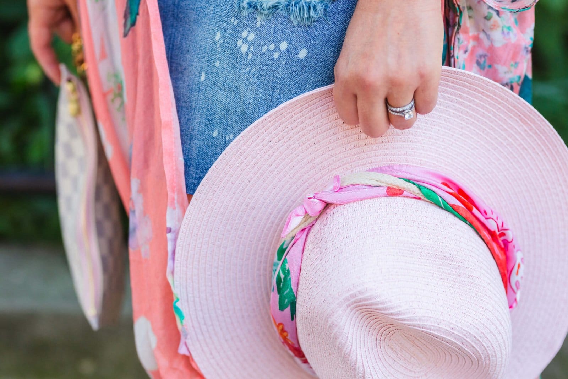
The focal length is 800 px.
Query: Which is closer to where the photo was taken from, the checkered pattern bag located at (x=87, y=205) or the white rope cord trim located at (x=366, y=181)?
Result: The white rope cord trim
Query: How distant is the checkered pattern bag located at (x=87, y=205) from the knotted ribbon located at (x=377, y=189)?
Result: 34.0 cm
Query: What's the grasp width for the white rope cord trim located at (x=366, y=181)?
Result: 1.0 cm
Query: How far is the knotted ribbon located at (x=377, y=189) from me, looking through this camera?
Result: 56.2 cm
